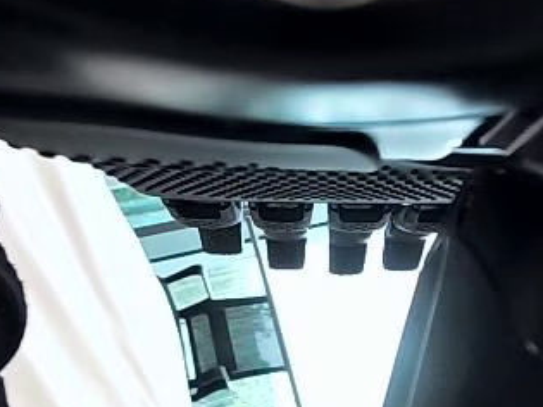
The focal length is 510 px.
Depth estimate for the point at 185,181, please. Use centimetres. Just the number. 8.6
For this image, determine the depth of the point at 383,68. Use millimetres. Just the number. 48
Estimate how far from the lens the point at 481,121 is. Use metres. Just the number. 0.051
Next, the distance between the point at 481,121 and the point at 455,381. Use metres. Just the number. 0.028
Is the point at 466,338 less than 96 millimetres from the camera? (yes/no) yes
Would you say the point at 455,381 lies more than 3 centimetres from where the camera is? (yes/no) yes
